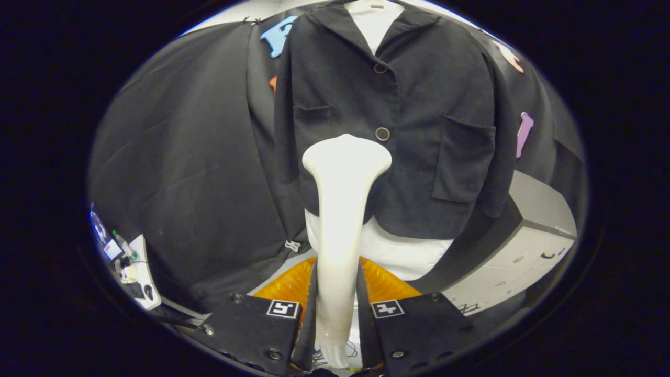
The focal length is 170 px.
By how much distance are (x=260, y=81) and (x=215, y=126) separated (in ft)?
1.072

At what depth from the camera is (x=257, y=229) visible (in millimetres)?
1014

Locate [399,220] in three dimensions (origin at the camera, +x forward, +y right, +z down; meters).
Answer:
(0.282, 0.106, 0.061)

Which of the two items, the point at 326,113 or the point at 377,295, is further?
the point at 326,113

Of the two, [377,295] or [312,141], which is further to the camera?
[312,141]

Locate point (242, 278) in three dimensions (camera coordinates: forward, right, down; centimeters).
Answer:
(102.3, -79.8, 82.4)

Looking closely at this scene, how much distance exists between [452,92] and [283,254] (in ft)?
5.072

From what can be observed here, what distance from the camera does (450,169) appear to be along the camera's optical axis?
0.213 meters

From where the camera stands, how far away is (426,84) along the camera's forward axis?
6.48 inches

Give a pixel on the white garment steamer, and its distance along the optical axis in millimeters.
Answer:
[343, 209], 128 millimeters

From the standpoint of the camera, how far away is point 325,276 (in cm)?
10.6

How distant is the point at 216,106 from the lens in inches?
19.68

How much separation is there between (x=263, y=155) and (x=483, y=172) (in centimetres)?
93.3

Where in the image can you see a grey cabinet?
(523, 246)

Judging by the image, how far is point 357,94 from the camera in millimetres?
205

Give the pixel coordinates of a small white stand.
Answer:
(139, 272)

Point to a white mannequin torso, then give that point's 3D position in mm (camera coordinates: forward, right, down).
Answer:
[402, 252], at (321, 135, 150)

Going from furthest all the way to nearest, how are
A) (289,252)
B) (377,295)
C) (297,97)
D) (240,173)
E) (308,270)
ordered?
1. (289,252)
2. (240,173)
3. (297,97)
4. (308,270)
5. (377,295)

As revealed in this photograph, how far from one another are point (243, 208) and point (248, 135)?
47.2cm

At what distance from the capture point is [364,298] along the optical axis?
0.074 metres

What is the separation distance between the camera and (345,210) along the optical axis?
0.128 m

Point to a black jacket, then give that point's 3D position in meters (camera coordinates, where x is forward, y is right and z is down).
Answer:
[397,120], at (0.210, 0.082, -0.114)
